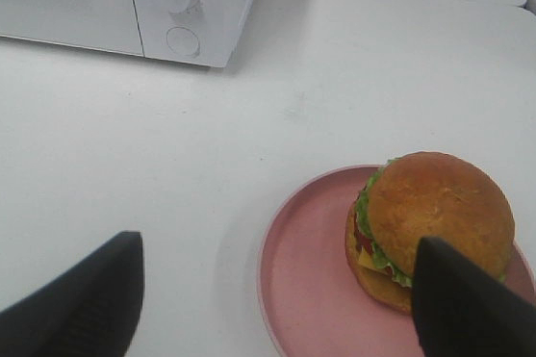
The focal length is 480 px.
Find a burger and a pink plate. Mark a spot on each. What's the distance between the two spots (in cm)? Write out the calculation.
Burger: pixel (428, 223), depth ≈ 28.9 cm
Pink plate: pixel (303, 306), depth ≈ 35.4 cm
Offset across the image ≈ 10.2 cm
Depth offset = 35.4 − 28.9 = 6.5 cm
Straight-line distance = √(offset across the image² + depth offset²) = √(10.2² + 6.5²) = 12.1 cm
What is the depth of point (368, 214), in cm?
31.9
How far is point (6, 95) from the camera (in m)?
0.504
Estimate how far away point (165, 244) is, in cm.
39.3
